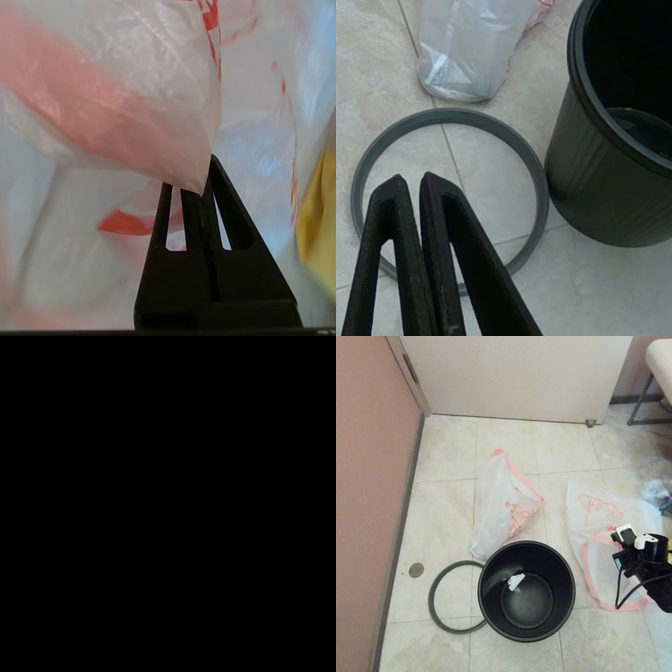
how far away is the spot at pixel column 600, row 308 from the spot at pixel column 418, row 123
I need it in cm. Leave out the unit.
36.4
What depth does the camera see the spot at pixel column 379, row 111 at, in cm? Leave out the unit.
83.5
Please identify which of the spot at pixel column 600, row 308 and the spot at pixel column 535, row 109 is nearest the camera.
spot at pixel column 600, row 308
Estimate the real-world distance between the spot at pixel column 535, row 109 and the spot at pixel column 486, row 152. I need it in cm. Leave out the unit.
10.5
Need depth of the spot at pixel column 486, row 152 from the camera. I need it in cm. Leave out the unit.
83.1
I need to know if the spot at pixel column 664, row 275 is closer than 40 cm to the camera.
No
